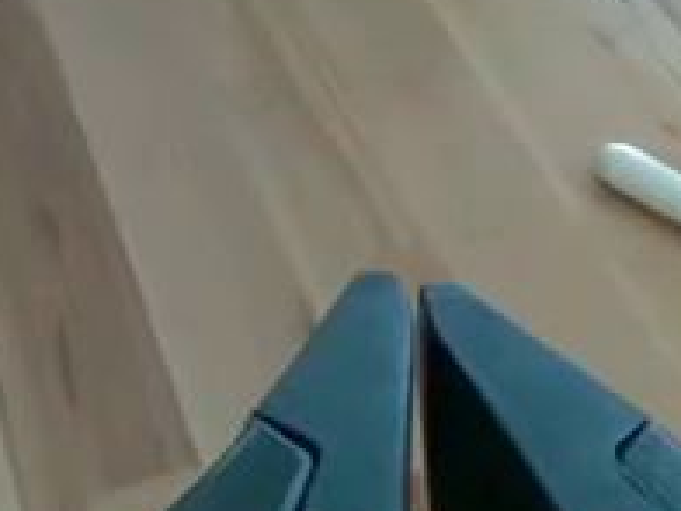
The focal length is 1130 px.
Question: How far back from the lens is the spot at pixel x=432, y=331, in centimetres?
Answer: 9.2 centimetres

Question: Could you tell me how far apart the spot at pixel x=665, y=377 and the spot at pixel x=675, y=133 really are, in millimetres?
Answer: 100 millimetres

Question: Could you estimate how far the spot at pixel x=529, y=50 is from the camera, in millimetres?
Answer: 398 millimetres

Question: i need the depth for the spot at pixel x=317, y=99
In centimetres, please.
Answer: 36.8 centimetres

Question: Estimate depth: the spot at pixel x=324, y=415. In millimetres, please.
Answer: 76 millimetres

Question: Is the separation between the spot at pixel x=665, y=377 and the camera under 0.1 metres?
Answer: nope

